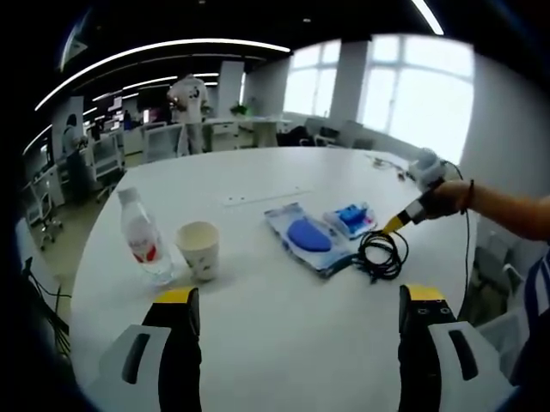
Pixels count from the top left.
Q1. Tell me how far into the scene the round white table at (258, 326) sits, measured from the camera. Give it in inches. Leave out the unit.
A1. 8.5

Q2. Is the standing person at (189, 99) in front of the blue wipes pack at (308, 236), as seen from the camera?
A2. no

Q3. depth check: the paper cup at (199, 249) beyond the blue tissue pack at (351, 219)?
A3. no

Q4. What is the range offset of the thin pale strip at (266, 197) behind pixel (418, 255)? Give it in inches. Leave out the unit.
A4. 5.9

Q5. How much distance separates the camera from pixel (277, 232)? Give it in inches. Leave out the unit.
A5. 15.1

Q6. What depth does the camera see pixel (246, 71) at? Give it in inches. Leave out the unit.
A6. 187.4

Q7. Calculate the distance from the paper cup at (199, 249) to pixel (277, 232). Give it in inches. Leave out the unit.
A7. 7.4

